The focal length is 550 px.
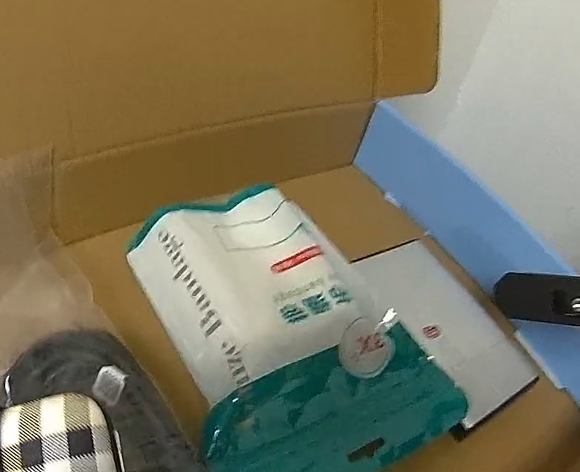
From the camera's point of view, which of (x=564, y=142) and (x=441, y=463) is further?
(x=564, y=142)

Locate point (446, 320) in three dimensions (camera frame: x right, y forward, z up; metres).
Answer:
(0.080, 0.273, -0.040)

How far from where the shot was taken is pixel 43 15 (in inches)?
8.12

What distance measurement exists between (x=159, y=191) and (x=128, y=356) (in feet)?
0.335

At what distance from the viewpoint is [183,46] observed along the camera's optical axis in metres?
0.255

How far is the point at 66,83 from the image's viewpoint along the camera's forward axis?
0.735 feet

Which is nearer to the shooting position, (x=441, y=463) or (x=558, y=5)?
(x=441, y=463)

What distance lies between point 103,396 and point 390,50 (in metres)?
0.259

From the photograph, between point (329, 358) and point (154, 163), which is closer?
point (329, 358)

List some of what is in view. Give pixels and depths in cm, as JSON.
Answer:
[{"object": "checked case", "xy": [59, 467], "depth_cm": 13.7}, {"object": "teal-and-white gauze bandage packet", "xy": [288, 356], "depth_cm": 21.5}, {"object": "open carton", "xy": [66, 24], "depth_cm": 21.5}, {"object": "open brown cardboard box", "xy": [96, 61], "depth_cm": 22.9}]

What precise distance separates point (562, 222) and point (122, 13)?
45.2 cm

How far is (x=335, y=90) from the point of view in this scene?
0.328 m

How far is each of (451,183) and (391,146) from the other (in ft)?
0.161

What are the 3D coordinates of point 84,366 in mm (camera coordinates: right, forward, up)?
(-78, 196, -48)

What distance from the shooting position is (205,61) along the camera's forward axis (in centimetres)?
26.6

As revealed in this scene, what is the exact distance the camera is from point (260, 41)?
0.927 feet

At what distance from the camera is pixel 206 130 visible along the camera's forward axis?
0.280m

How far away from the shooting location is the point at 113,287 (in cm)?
24.3
